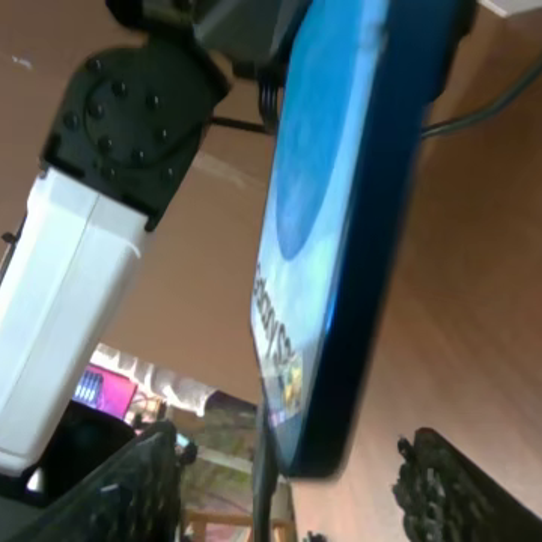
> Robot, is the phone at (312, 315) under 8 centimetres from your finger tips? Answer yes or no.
Yes
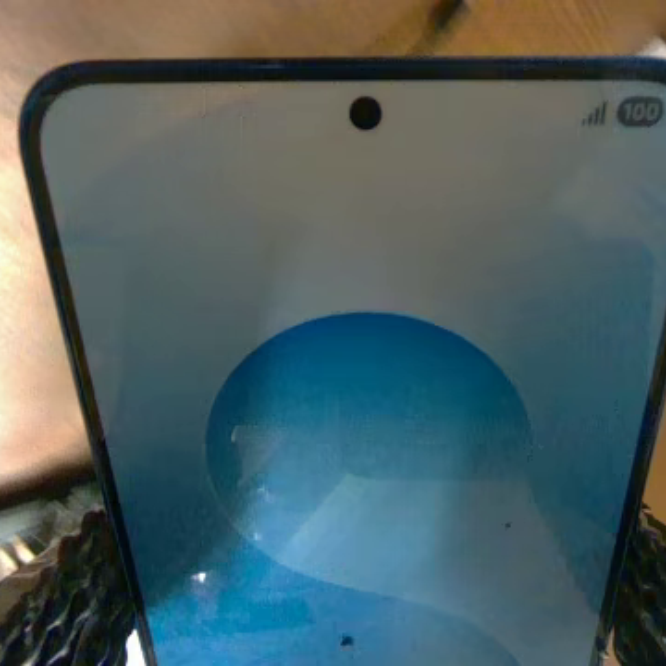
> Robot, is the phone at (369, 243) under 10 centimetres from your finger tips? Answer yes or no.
Yes
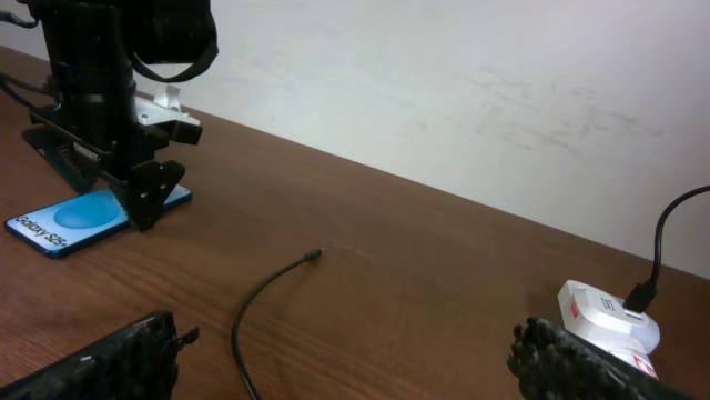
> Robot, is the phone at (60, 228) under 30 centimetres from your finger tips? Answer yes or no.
No
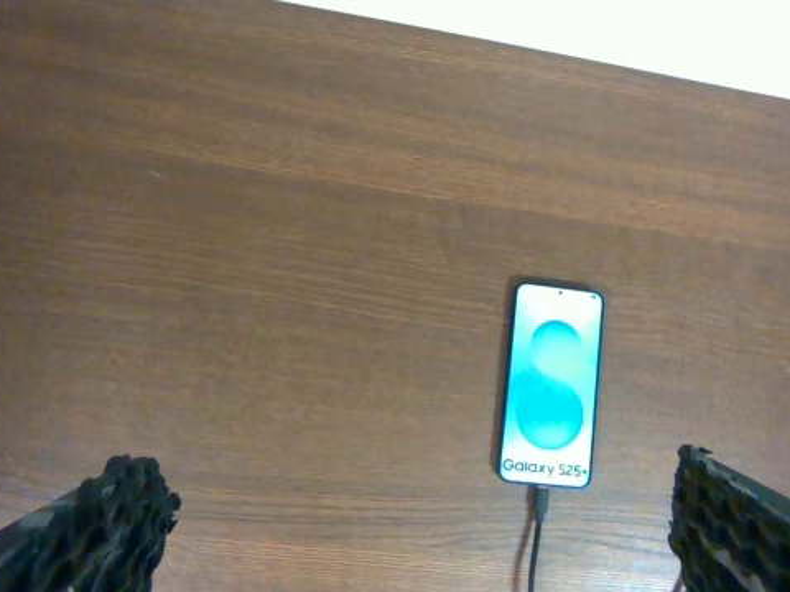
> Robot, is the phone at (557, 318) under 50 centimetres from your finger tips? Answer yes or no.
Yes
